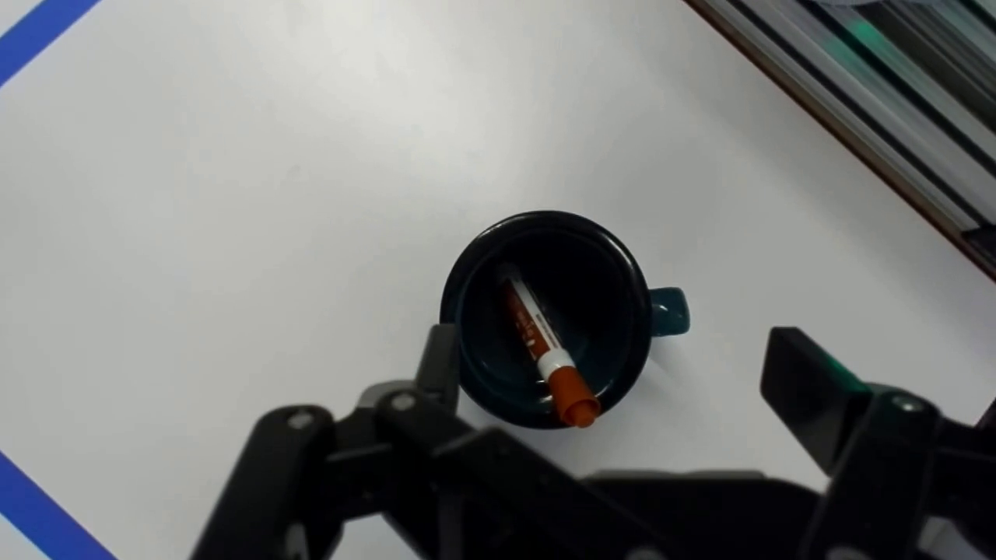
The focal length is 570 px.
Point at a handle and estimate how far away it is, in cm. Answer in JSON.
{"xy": [669, 321], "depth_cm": 29.2}
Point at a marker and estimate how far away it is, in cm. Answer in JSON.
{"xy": [576, 403], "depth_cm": 25.7}
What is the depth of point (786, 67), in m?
0.387
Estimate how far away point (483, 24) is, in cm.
37.9
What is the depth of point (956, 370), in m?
0.386
